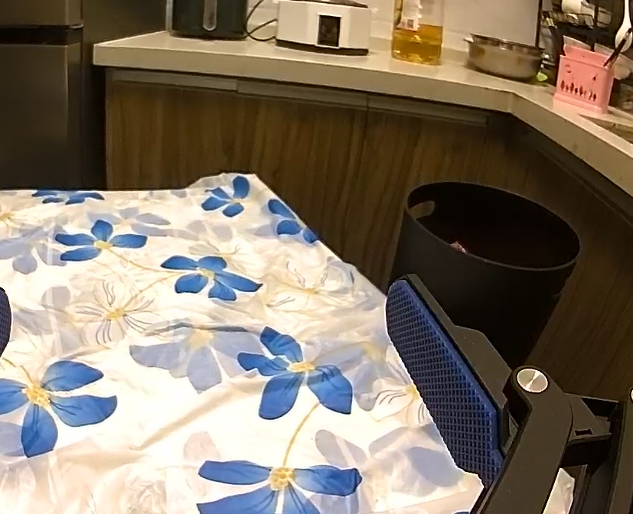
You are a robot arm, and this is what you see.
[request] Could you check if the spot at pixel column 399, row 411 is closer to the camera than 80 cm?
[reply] Yes.
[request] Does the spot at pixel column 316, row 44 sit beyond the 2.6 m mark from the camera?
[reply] No.
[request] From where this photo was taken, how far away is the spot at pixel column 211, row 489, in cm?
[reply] 27.4 cm.
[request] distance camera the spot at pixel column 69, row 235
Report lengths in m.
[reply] 0.476 m.
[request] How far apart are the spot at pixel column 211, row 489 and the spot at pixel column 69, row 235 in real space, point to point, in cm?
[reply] 34.4 cm.
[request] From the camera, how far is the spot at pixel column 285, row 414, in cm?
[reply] 34.0 cm.
